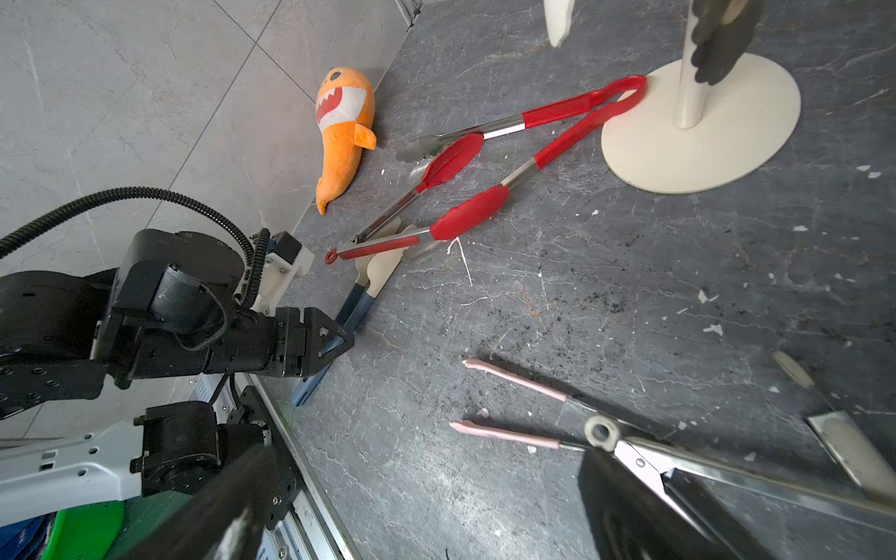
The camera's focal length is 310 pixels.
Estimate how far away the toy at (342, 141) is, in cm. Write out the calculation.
Actual size ≈ 8.6 cm
Edge pixels: (322, 141), (376, 141)
Apparent size = 376 − 322 = 54 px
Distance = focal length × actual size / apparent size = 310 × 8.6 / 54 = 49.4 cm
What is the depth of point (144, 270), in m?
0.197
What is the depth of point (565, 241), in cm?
31.8
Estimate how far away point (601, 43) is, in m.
0.369
